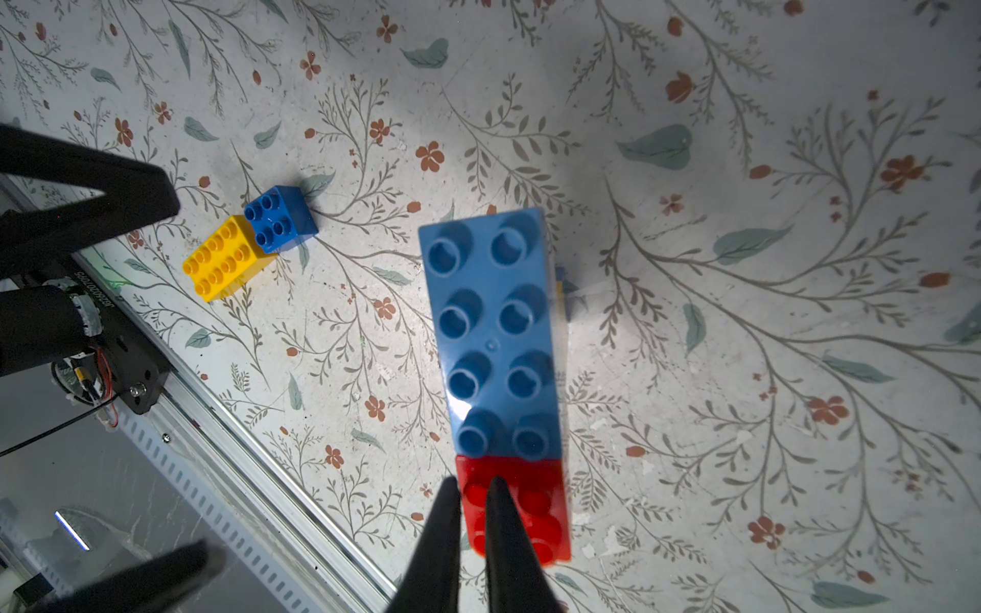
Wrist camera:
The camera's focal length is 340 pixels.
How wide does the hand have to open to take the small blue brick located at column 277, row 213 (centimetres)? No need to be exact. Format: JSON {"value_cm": 4}
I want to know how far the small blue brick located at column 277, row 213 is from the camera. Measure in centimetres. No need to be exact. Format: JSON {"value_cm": 22}
